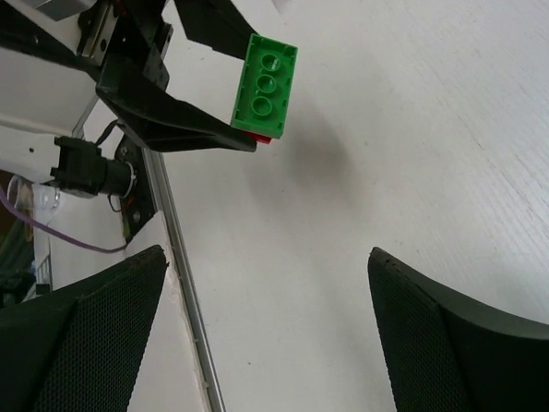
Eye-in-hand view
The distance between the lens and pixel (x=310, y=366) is 0.361 metres.
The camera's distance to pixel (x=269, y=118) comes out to 0.225 metres.
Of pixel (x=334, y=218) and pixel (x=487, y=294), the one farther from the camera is pixel (x=334, y=218).
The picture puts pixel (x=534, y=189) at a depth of 0.257 metres.
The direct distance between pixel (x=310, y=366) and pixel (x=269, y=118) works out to 0.258 metres.
